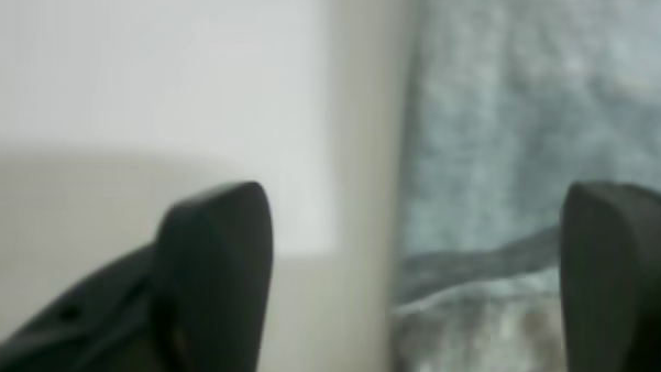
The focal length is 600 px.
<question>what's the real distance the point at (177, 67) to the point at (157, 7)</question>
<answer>Around 1.4 cm.</answer>
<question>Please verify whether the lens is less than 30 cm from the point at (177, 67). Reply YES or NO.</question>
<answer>YES</answer>
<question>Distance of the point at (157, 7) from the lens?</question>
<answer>Close to 15.0 cm.</answer>
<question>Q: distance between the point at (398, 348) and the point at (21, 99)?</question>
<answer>Around 10.4 cm.</answer>
